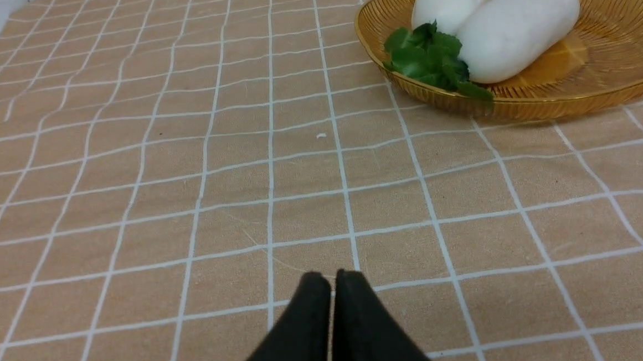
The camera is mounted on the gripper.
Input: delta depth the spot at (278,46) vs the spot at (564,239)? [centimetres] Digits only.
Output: 21.2
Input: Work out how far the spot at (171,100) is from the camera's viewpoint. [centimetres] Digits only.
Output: 43.2
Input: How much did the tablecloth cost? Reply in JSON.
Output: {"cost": null, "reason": "can't tell from the photo"}
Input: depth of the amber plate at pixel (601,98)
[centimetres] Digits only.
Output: 30.7
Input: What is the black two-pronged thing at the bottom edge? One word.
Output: Gripper
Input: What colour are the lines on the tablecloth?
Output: White
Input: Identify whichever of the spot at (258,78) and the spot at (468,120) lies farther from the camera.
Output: spot at (258,78)
